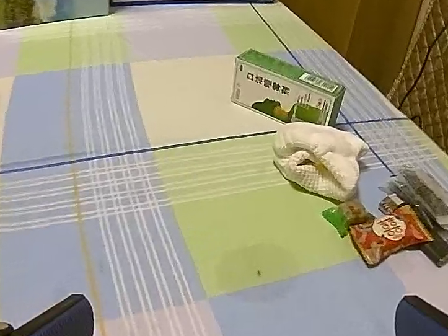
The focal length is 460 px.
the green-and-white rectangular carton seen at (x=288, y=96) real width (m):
0.061
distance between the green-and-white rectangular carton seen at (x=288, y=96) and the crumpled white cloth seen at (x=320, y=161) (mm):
105
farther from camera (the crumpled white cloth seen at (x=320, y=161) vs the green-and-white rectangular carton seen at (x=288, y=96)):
green-and-white rectangular carton
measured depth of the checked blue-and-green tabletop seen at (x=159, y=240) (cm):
35.3
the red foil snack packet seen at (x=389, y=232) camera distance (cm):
36.8
